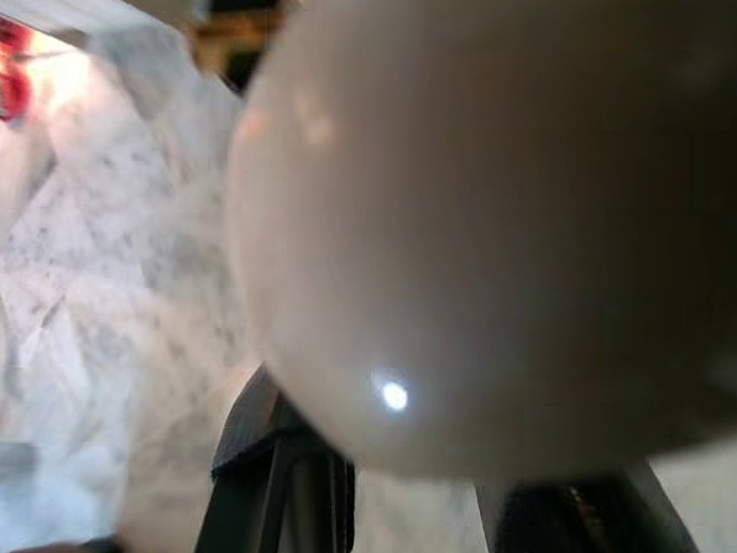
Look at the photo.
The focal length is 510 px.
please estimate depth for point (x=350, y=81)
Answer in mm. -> 60mm
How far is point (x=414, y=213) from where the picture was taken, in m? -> 0.058m
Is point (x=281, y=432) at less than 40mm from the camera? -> no
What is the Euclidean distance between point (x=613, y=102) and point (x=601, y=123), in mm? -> 3mm
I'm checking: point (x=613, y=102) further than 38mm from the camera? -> yes
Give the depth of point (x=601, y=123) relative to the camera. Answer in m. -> 0.053m
